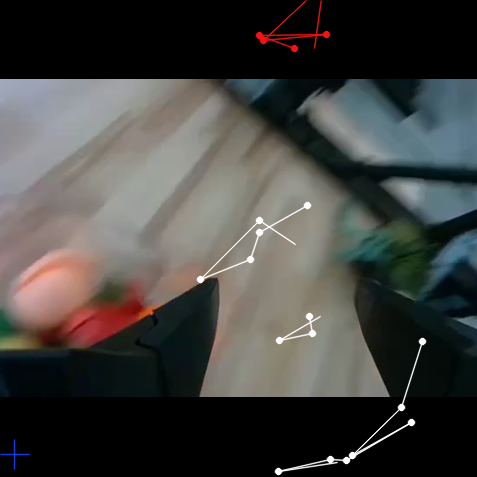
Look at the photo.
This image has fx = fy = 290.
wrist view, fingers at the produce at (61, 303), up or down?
down

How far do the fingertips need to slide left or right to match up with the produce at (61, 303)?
15.8 cm to the left

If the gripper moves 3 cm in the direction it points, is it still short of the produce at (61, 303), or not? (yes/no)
yes

